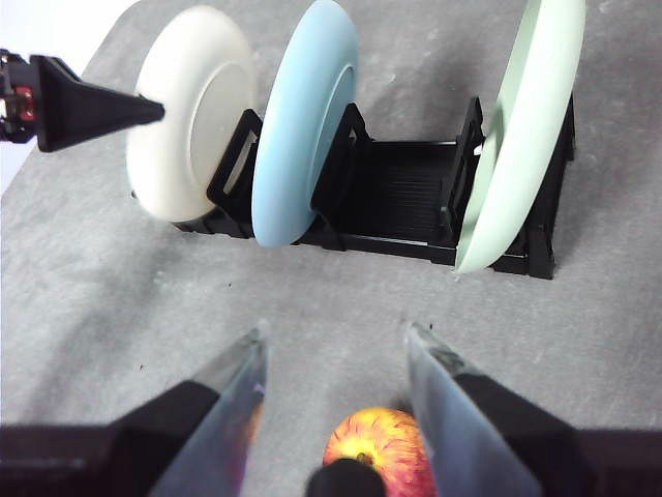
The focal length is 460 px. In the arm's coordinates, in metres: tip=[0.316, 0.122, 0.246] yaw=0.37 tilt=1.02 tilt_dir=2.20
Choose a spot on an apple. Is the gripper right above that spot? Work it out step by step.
Apple: at (379, 444)
Where the gripper would land: (469, 468)
Offset right in the image ≈ -0.042 m
Offset up in the image ≈ 0.006 m
Image right, in the arm's axes = (cos(yaw), sin(yaw)) = (cos(0.37), sin(0.37)) = (0.932, 0.362)
Image up, in the arm's axes = (-sin(yaw), cos(yaw)) = (-0.362, 0.932)
Move = offset right × image right + offset up × image up = -0.042 × (0.932, 0.362) + 0.006 × (-0.362, 0.932) = (-0.041, -0.010) m
Goal = tip + move = (0.316, 0.122) + (-0.041, -0.010) = (0.275, 0.112) m
Length of the move = √((-0.041)² + (-0.010)²) = 0.042 m
Lined up (within 0.02 m)? 0.042 ≥ 0.02, so no
